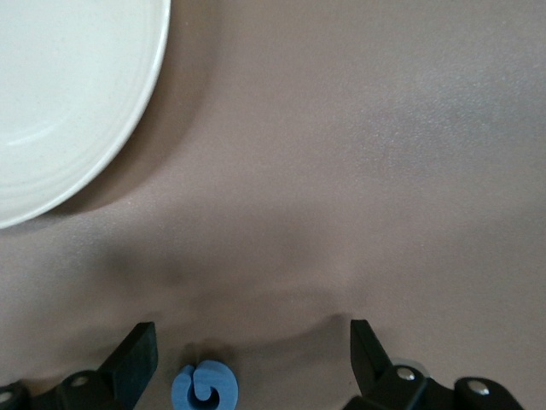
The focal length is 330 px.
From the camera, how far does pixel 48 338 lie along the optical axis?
0.562ft

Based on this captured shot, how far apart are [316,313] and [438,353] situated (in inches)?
2.41

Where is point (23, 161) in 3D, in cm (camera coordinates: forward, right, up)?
(16.0, -12.3, 2.2)

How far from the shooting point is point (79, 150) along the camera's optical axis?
0.16 metres

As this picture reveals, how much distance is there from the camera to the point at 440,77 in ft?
0.48

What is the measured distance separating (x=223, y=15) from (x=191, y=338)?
0.516ft

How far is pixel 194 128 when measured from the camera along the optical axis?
6.23 inches

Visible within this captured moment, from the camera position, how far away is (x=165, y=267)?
16.4 cm

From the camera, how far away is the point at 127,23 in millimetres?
152

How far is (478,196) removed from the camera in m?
0.15

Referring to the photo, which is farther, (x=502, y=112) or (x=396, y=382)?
(x=502, y=112)

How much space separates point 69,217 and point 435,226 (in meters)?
0.18

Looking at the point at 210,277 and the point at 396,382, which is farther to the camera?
the point at 210,277

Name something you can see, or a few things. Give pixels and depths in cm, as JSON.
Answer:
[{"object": "blue letter", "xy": [204, 386], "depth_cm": 15.9}]

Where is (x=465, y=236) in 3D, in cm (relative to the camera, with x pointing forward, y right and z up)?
(15.2, 8.8, -1.4)

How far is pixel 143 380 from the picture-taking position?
0.13 m
